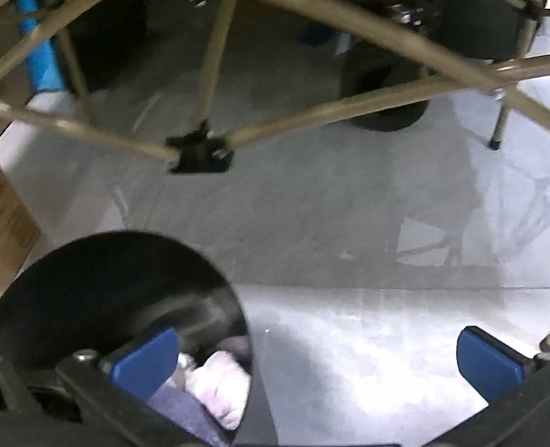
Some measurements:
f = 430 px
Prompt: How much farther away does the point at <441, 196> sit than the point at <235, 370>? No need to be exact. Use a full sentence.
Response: With the point at <235, 370> set to zero depth, the point at <441, 196> sits at 0.28 metres.

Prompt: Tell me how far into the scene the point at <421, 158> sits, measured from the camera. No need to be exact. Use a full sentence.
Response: The picture puts the point at <421, 158> at a depth of 0.74 metres.

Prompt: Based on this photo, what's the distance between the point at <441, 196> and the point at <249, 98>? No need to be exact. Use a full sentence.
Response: As the crow flies, the point at <441, 196> to the point at <249, 98> is 0.46 metres.

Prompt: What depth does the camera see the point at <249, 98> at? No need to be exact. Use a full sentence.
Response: In this image, the depth of the point at <249, 98> is roughly 0.90 metres.

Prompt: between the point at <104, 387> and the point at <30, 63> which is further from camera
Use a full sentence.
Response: Between the point at <104, 387> and the point at <30, 63>, the greater distance from the camera belongs to the point at <30, 63>.

